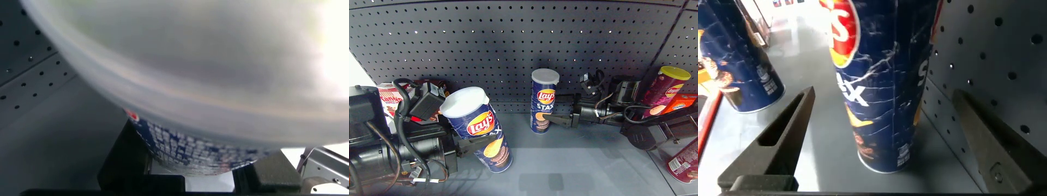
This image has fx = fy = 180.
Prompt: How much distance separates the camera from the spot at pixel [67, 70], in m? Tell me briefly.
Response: Its depth is about 0.249m.

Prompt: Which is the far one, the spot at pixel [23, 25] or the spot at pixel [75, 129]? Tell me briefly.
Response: The spot at pixel [75, 129], by depth.

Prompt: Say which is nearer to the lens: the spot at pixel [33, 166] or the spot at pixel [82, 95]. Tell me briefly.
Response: the spot at pixel [33, 166]

